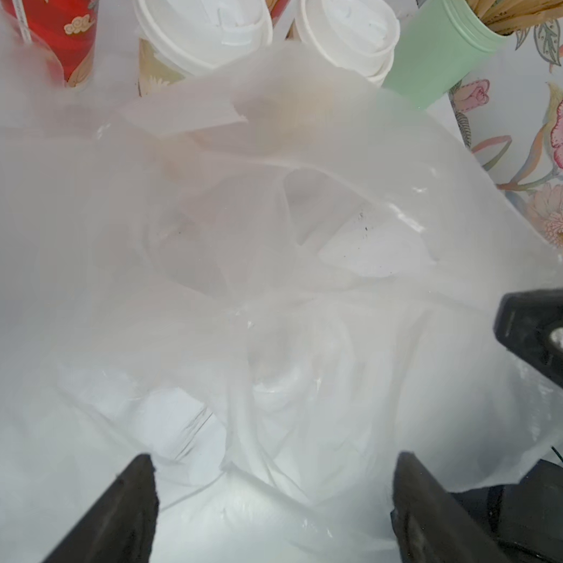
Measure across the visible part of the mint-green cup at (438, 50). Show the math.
Real size ≈ 9.6 cm
Edge pixels: (410, 20), (462, 77)
Size in the image = √((462 - 410)² + (77 - 20)²) = 77 px
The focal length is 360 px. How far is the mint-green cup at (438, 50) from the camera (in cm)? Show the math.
Depth = focal length · real size / size in the image = 360 · 9.6 / 77 = 44.9 cm
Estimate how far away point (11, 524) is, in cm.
25.9
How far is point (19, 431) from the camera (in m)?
0.273
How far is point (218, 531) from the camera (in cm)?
21.2
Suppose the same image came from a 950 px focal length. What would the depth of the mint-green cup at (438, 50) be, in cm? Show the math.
Depth = focal length · real size / size in the image = 950 · 9.6 / 77 = 118.4 cm
